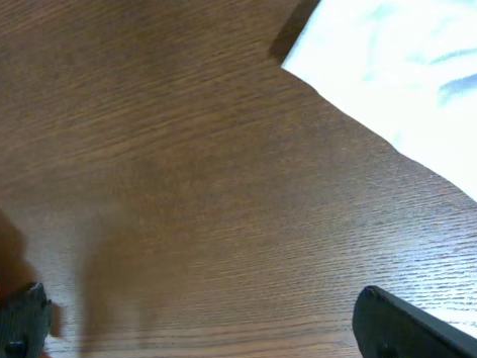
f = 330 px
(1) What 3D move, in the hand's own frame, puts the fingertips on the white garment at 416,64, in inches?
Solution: 4.5 inches to the right, 2.2 inches up and 4.4 inches forward
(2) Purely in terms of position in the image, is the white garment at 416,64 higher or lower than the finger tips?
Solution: higher
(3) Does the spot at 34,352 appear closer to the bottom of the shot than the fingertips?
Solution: yes
